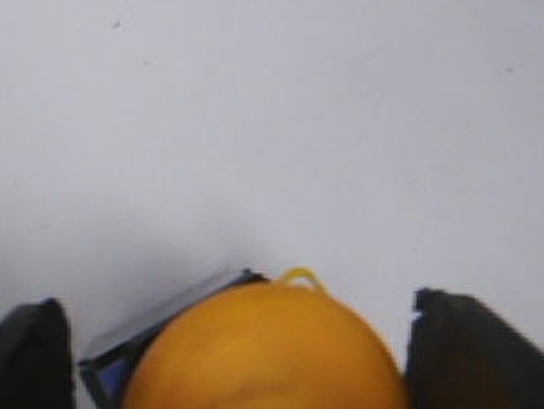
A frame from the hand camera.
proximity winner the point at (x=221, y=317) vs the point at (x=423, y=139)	the point at (x=221, y=317)
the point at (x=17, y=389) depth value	10 centimeters
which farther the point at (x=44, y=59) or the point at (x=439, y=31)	the point at (x=439, y=31)
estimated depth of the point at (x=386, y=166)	20 centimeters
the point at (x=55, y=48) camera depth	18 centimeters
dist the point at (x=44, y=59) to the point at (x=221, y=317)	9 centimeters
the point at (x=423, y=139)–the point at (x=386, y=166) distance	1 centimeter
